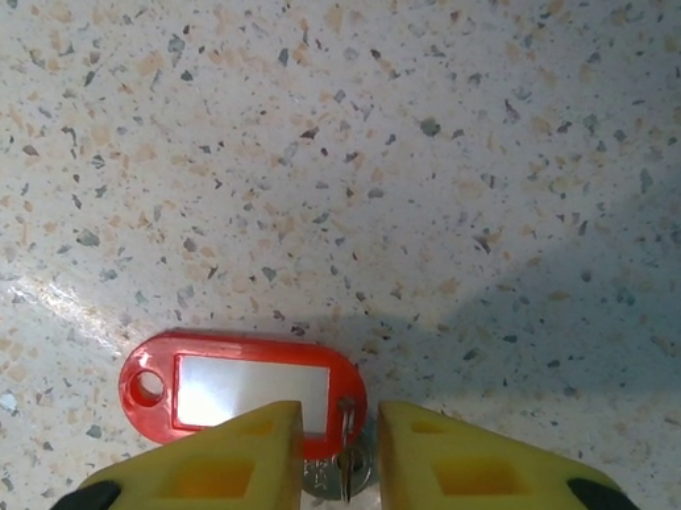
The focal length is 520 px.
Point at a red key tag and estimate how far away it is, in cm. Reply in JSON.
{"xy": [189, 381], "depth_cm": 10.1}
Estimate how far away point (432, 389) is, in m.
0.10
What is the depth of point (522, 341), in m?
0.10
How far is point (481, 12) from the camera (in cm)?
9.6
